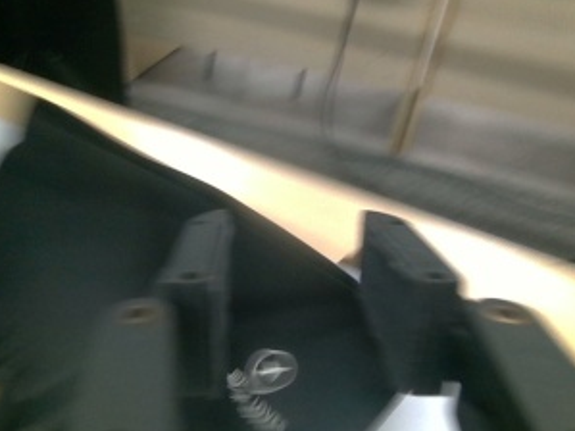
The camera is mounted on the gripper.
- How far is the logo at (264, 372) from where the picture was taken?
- The range from the camera to the logo at (264, 372) is 21.4 cm.
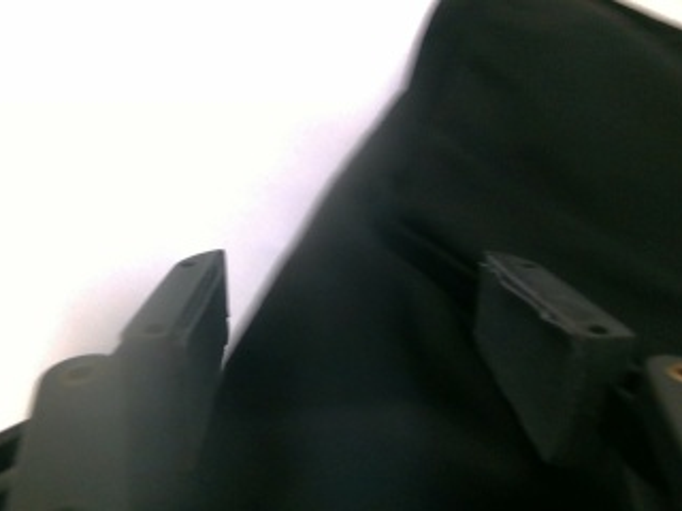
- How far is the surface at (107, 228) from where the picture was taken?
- The range from the camera to the surface at (107, 228) is 13.8 cm.
